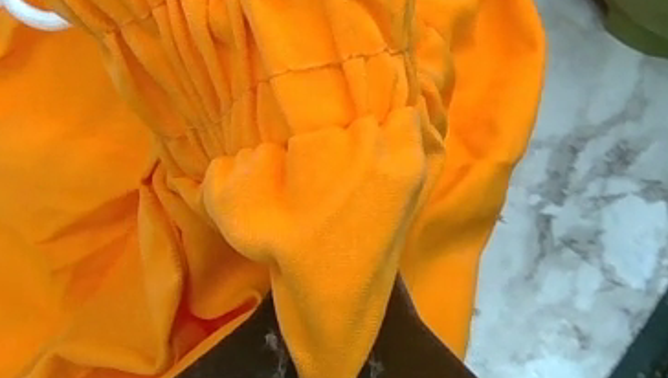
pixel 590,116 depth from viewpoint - 17.7 inches
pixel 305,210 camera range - 3.8 inches
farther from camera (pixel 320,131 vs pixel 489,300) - pixel 489,300
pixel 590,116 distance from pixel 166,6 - 14.7 inches
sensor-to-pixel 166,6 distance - 4.6 inches
